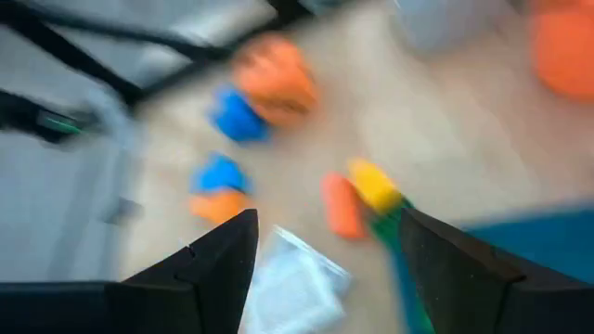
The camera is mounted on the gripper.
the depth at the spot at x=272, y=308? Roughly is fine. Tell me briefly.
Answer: 29 cm or so.
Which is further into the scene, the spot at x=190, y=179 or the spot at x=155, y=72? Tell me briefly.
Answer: The spot at x=155, y=72 is further away.
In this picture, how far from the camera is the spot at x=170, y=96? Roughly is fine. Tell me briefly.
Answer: Roughly 61 cm.
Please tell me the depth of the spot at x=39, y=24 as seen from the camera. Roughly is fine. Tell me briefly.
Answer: About 44 cm.
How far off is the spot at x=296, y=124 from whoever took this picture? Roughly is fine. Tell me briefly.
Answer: 43 cm.
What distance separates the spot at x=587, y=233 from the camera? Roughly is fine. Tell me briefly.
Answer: Estimated at 23 cm.
